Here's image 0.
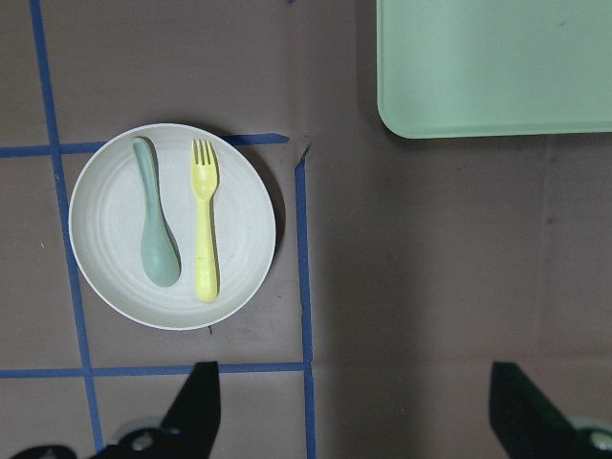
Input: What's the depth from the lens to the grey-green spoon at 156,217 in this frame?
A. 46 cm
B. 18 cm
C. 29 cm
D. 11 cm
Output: A.
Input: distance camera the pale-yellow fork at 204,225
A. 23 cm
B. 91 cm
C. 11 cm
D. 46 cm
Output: D.
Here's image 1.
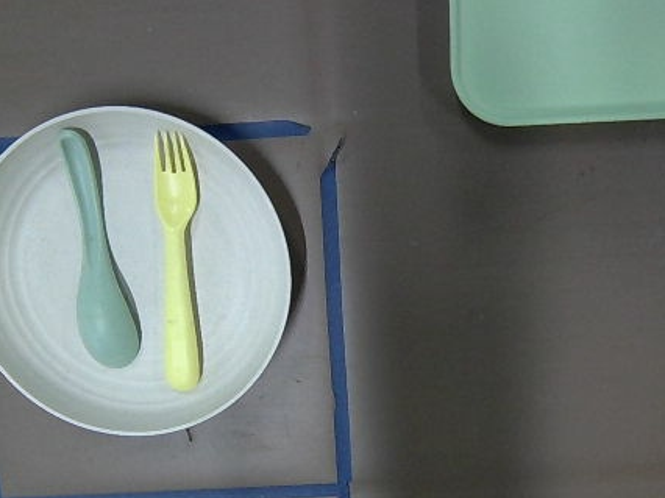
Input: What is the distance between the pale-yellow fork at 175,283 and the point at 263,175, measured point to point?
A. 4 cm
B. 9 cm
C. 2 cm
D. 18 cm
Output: B.
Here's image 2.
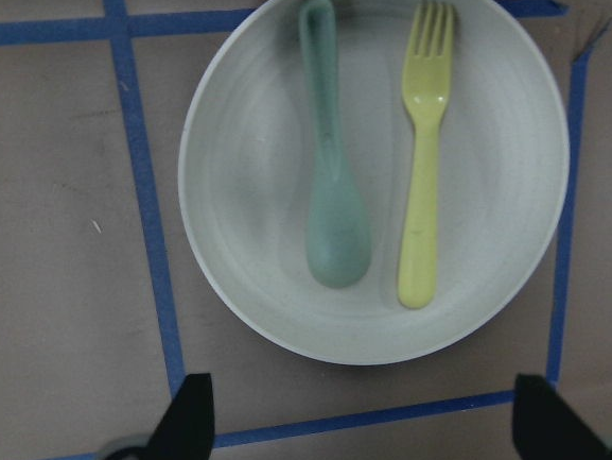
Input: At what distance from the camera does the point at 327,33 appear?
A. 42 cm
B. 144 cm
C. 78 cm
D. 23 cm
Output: D.
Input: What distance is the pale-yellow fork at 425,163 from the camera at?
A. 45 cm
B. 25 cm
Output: B.
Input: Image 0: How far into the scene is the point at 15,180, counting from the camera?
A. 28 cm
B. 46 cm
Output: B.
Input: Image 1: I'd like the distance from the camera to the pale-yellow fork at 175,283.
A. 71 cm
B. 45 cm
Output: B.
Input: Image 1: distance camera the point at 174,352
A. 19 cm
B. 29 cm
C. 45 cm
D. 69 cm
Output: C.
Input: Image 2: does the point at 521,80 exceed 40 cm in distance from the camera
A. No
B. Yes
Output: A.
